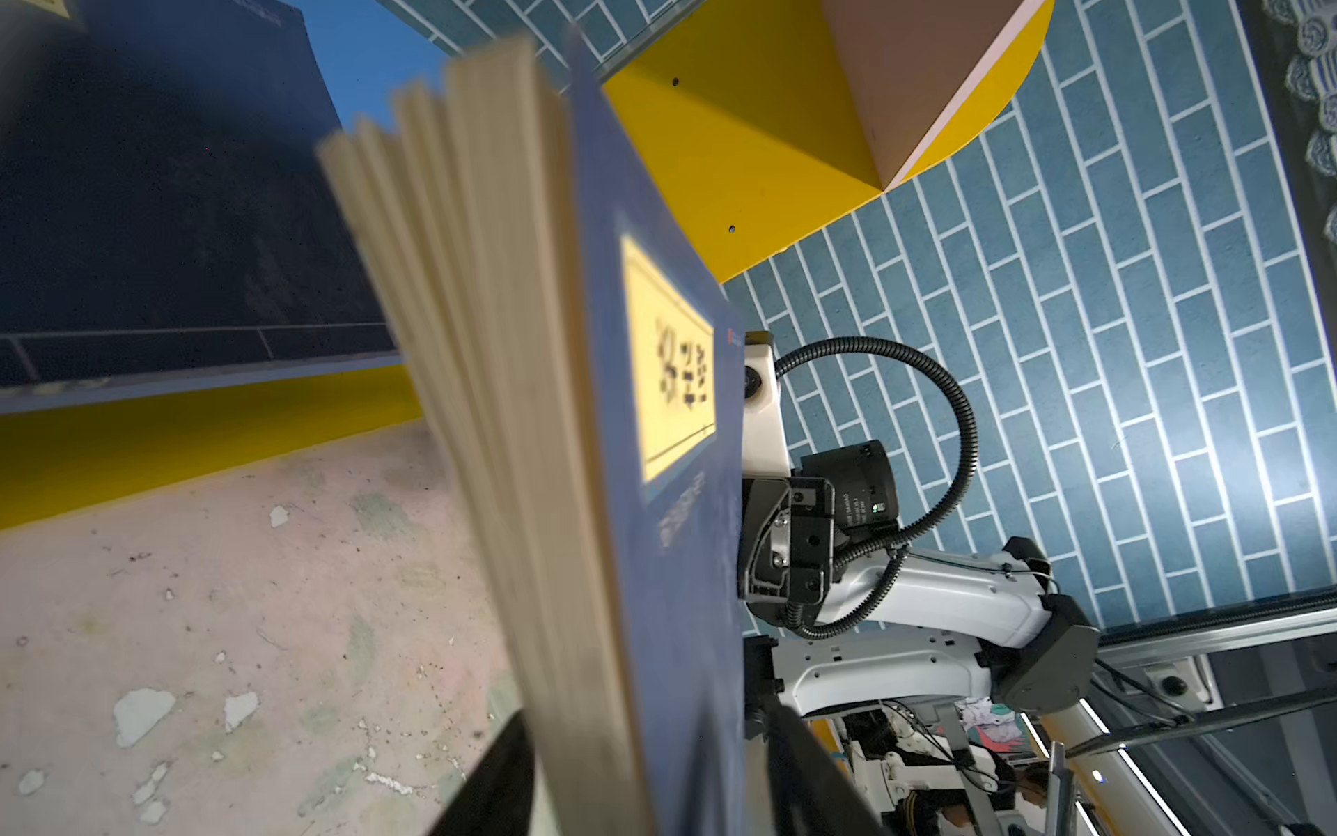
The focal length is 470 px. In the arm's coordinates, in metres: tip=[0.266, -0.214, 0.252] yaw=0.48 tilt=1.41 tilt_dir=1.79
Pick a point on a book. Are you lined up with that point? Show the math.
Book: at (564, 320)
Going straight down, the gripper lands: below the picture
Error right in the picture ≈ -0.069 m
Error up in the picture ≈ 0.017 m
Picture right, in the arm's axes = (cos(yaw), sin(yaw)) = (cos(0.48), sin(0.48)) = (0.887, 0.462)
Picture up, in the arm's axes = (-sin(yaw), cos(yaw)) = (-0.462, 0.887)
Move = error right × picture right + error up × picture up = -0.069 × (0.887, 0.462) + 0.017 × (-0.462, 0.887) = (-0.069, -0.017) m
Goal = tip + move = (0.266, -0.214) + (-0.069, -0.017) = (0.197, -0.231) m
Distance to move = √((-0.069)² + (-0.017)²) = 0.071 m
Lined up (within 0.02 m)? 0.071 ≥ 0.02, so no
